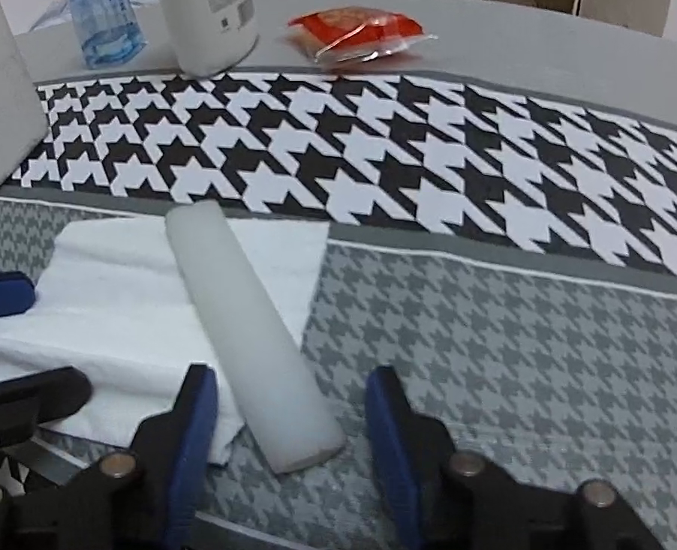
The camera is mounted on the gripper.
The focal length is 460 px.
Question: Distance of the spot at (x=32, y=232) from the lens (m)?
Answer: Approximately 0.184 m.

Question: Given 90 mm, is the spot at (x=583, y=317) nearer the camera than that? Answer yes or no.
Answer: No

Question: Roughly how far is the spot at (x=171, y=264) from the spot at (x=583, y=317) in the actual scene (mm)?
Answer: Estimated: 149 mm.

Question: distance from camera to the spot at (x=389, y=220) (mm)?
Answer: That's 174 mm.

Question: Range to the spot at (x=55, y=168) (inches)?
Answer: About 8.5 in from the camera.

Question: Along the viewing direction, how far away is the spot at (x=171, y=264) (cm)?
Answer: 16.2 cm, roughly.

